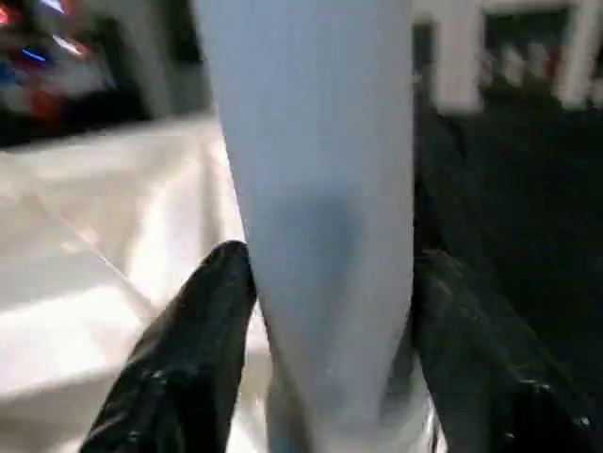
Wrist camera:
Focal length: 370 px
camera depth of the point at (358,411): 2.8 inches
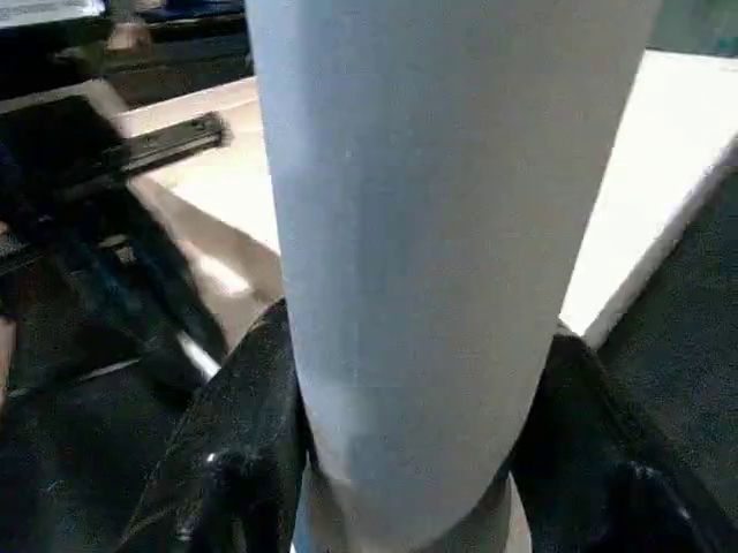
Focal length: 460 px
camera depth of the point at (399,96): 1.7 inches
